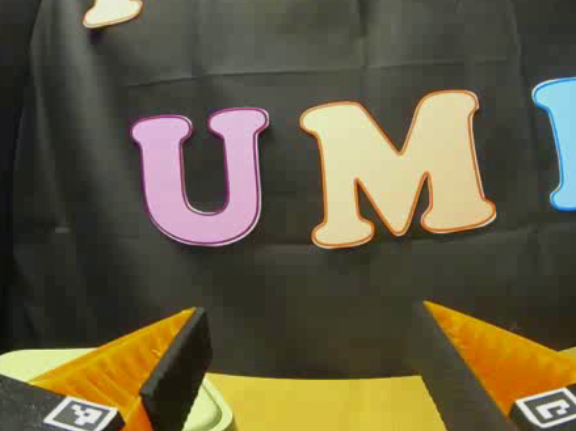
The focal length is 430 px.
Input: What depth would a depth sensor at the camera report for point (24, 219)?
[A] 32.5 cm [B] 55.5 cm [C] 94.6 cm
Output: C
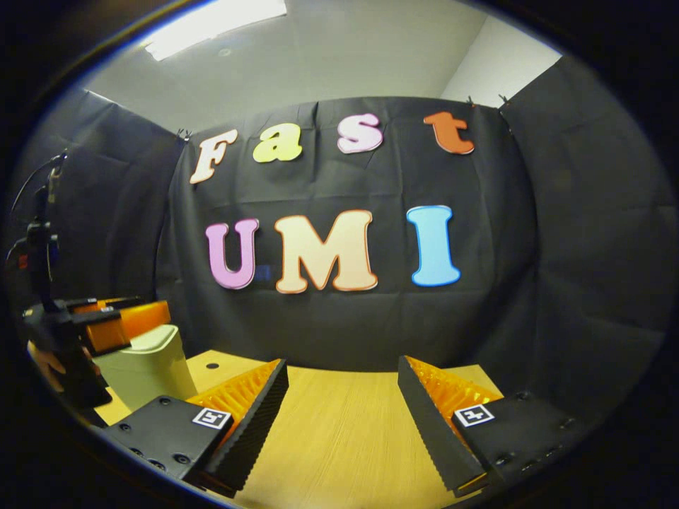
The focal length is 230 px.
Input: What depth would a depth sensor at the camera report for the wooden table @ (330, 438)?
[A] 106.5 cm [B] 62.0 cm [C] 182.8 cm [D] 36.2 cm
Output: D
